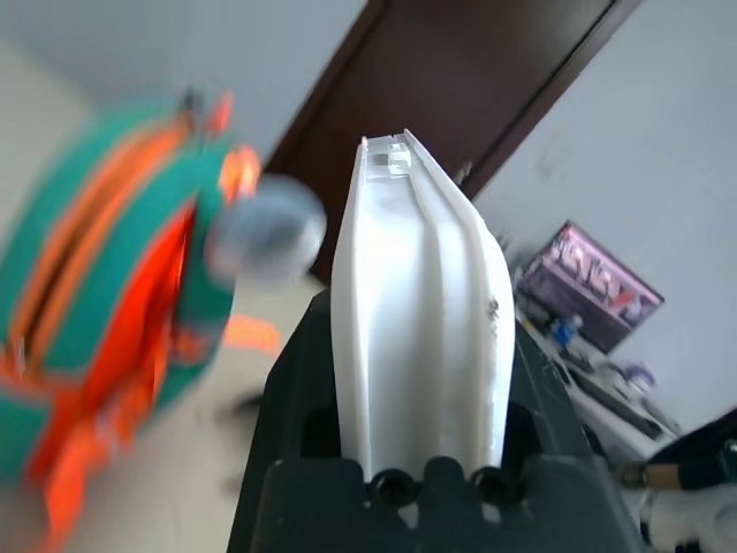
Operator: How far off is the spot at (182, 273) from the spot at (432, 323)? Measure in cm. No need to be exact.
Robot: around 26 cm
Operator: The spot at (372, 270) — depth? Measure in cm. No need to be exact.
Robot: around 8 cm
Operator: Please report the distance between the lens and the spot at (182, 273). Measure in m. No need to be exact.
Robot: around 0.30 m
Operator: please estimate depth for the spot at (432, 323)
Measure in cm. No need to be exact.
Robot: around 8 cm
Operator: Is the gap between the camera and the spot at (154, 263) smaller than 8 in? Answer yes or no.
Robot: no
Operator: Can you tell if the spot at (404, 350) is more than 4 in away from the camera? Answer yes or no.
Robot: no
